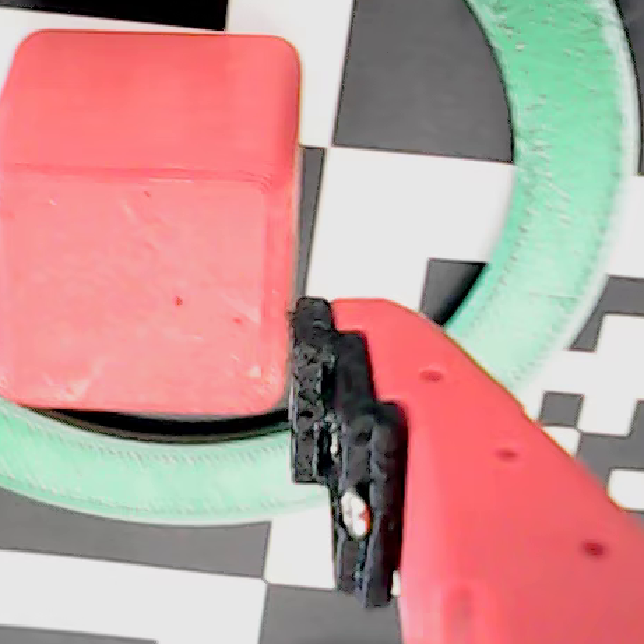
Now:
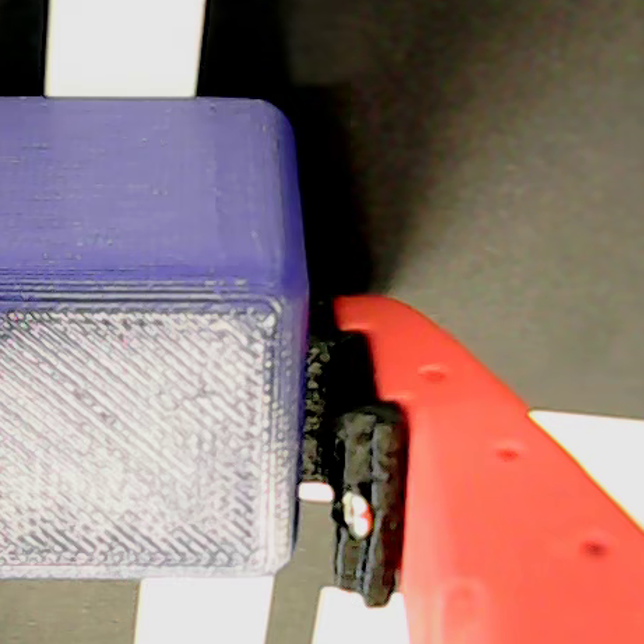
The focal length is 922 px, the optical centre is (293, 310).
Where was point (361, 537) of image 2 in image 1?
moved
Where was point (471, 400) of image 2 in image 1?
moved
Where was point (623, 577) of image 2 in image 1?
moved
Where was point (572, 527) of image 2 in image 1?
moved
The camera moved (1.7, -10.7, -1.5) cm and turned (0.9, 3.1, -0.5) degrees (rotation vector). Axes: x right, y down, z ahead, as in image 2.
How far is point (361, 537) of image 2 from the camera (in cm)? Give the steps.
Match in image 1: it moved, so can't triangulate
Depth: about 10.5 cm
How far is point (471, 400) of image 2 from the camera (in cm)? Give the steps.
Match in image 1: it moved, so can't triangulate
Depth: about 10.7 cm
